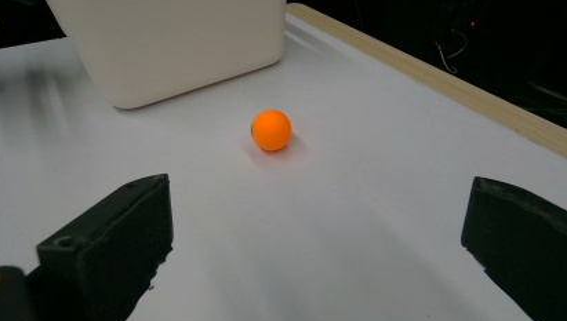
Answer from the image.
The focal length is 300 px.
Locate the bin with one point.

(167, 43)

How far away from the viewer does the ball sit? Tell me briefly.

Depth: 28.1 cm.

